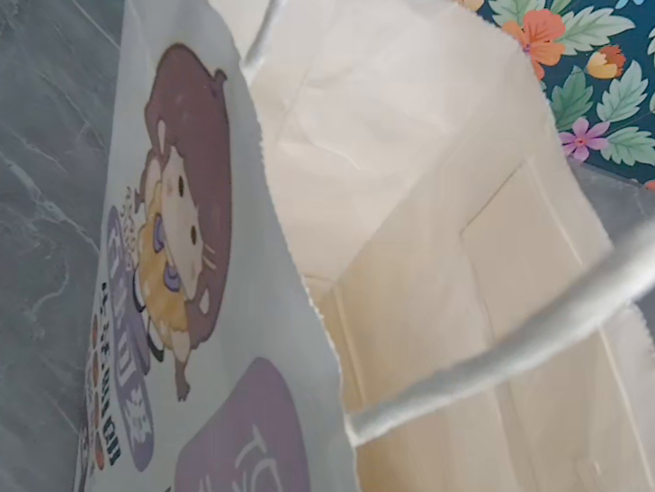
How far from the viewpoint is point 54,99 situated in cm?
43.4

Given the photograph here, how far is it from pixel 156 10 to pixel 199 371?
0.087 metres

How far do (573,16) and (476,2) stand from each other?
88 millimetres

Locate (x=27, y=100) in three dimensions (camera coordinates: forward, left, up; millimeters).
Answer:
(425, 197, 89)

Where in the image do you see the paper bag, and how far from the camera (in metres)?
(414, 186), 0.243 metres

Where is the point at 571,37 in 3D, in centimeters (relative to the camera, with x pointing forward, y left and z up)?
(53.7, -22.2, 17.4)

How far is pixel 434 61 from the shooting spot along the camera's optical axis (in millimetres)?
205

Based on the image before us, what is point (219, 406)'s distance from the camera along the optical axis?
0.124 m

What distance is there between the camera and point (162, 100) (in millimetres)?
156

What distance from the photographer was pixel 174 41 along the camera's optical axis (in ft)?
0.493

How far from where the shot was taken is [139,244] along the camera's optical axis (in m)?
0.174

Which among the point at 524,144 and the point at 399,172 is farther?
the point at 399,172

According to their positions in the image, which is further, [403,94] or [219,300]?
[403,94]

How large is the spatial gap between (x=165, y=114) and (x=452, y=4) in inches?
3.90

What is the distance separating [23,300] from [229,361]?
11.29 inches

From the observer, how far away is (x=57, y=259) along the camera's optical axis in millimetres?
380

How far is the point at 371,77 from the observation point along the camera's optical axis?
0.683ft
